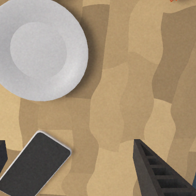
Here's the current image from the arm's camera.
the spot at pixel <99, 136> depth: 40.8 centimetres
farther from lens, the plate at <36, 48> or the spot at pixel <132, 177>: the spot at pixel <132, 177>
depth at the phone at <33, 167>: 41.8 centimetres
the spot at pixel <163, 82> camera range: 37.7 centimetres
